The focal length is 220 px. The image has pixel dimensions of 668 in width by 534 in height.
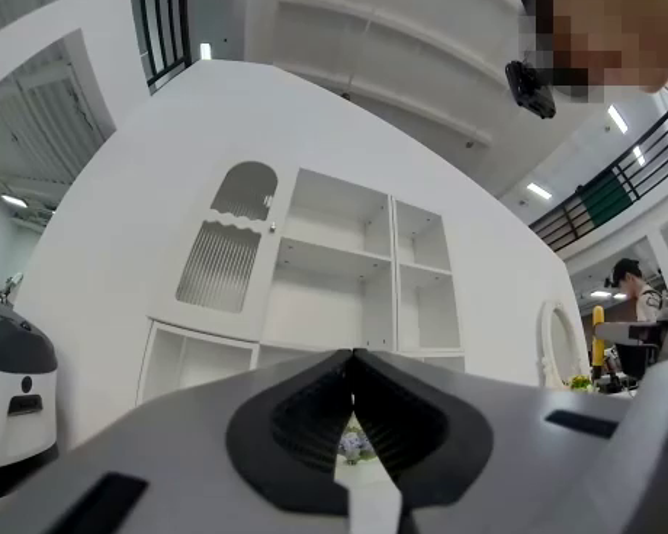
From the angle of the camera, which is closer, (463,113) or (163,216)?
(163,216)

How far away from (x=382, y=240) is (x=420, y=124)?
497.2 centimetres

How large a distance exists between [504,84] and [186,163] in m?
6.06

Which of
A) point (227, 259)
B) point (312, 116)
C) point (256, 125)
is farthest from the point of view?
point (312, 116)

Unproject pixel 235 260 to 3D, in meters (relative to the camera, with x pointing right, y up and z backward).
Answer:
(-0.274, 0.015, -0.590)

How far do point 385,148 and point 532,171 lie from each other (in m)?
4.83

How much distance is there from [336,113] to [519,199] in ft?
18.19

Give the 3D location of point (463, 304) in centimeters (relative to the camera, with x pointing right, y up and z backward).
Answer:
(68.6, -20.9, -105.3)

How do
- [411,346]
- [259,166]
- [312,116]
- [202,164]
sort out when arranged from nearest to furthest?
[259,166] → [411,346] → [202,164] → [312,116]

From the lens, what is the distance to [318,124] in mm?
1377

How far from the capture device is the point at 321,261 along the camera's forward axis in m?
0.81

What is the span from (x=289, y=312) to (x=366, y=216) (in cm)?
56.8

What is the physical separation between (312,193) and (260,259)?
1.464ft

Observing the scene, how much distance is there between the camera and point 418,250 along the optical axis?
42.30 inches

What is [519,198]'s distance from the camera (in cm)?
431.4

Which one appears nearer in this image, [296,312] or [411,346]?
[296,312]

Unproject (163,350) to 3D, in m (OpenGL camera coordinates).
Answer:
(-0.471, -0.238, -0.515)

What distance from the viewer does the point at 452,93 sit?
357.0 cm

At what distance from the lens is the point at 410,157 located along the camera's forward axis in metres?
1.47

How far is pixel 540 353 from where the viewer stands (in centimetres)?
106.8

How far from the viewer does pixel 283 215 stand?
0.68 metres

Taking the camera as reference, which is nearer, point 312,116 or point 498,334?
point 498,334

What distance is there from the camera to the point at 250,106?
131.1cm
